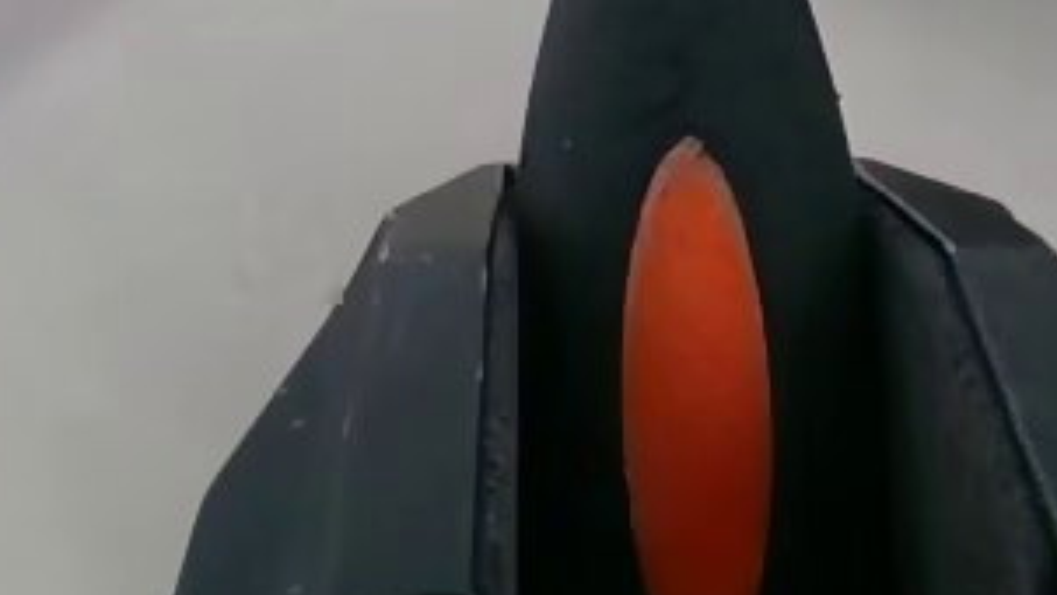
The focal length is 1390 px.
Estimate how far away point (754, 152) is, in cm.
8.1
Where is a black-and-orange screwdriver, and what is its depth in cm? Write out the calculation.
Position in the image: (680, 351)
Opposite edges: (525, 115), (836, 105)
Span in the image = sqrt((836 - 525)^2 + (115 - 105)^2) = 311 px
True span: about 1.9 cm
Depth = focal length * true span / span in the image = 1390 * 1.9 / 311 = 8.5 cm
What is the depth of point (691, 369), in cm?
7.7
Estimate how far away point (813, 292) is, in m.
0.08
